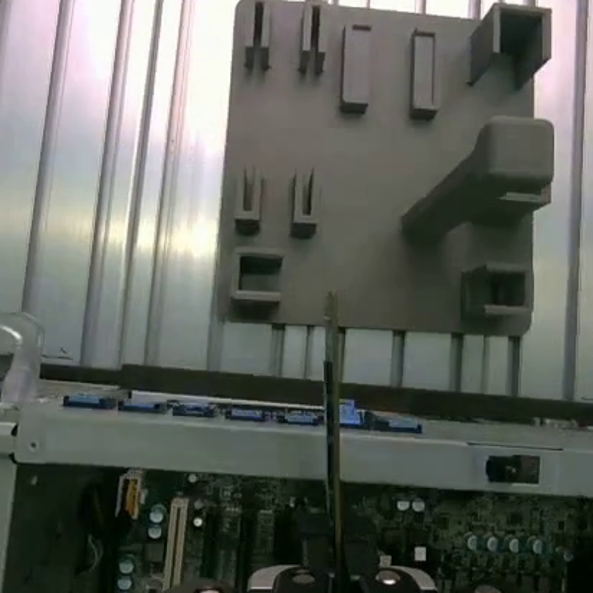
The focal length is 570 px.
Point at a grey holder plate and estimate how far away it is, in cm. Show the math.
Location: (354, 107)
Edges: (378, 327), (395, 12)
Size in pixels = √((395 - 378)² + (327 - 12)²) = 315 px
Real size ≈ 21.5 cm
Depth = focal length · real size / size in pixels = 570 · 21.5 / 315 = 38.9 cm
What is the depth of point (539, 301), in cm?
38.6
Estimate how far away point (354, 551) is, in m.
0.136
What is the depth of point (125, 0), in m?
0.381
